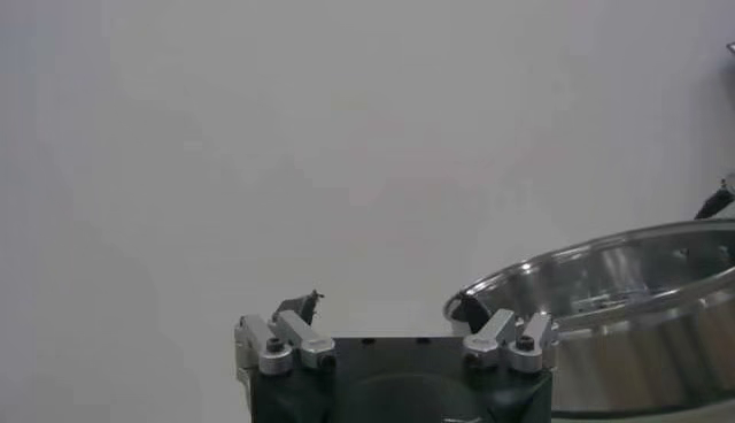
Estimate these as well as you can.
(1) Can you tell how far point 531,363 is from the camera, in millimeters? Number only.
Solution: 147
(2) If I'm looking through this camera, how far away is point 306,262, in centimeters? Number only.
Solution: 63.1
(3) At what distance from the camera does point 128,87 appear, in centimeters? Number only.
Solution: 58.6
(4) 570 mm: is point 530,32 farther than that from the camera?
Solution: Yes
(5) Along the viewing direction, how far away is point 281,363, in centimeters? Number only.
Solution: 14.6
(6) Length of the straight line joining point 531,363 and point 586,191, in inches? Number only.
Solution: 28.2
